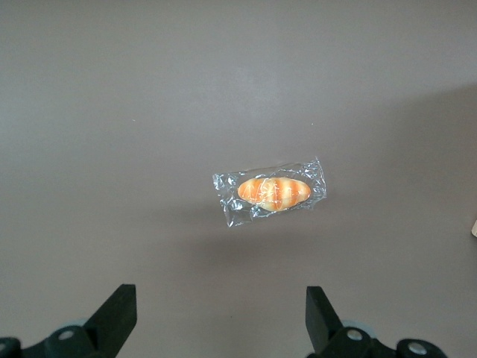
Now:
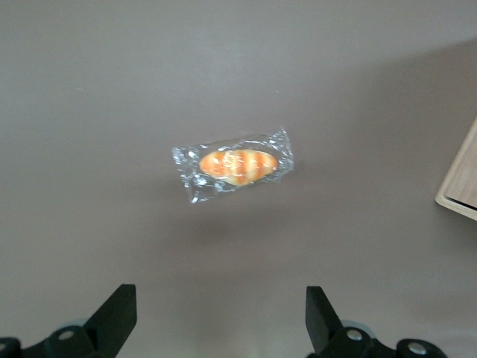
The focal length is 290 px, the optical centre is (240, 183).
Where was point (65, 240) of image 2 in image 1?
[108, 257]
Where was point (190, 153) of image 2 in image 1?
[229, 179]
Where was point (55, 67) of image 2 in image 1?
[114, 101]
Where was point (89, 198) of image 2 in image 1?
[134, 219]
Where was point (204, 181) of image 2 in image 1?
[241, 206]
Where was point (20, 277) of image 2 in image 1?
[66, 291]
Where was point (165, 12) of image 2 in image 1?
[212, 54]
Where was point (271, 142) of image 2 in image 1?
[306, 171]
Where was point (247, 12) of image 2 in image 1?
[286, 53]
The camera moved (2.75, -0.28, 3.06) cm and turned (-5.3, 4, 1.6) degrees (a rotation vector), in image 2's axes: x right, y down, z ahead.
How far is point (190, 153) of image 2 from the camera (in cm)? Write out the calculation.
Same point in image 1: (229, 179)
Lens distortion: small
Without the rotation = (229, 179) rotated by (5.3, -4, -1.6) degrees = (208, 153)
Shift in x = 208 − 190 = 18 px
Pixels from centre = 208 − 240 = -32 px
Depth = (focal length × move right − pixels from centre × move ahead) / shift = (290 × 2.75 − (-32) × 3.06) / 18 = (797.5 − (-97.92)) / 18 = 895.42 / 18 = 49.7 cm
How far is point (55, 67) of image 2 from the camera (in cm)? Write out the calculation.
Same point in image 1: (114, 101)
Lens distortion: small
Without the rotation = (114, 101) rotated by (5.3, -4, -1.6) degrees = (82, 72)
Shift in x = 82 − 55 = 27 px
Pixels from centre = 82 − 240 = -158 px
Depth = (focal length × move right − pixels from centre × move ahead) / shift = (290 × 2.75 − (-158) × 3.06) / 27 = (797.5 − (-483.48)) / 27 = 1280.98 / 27 = 47.4 cm
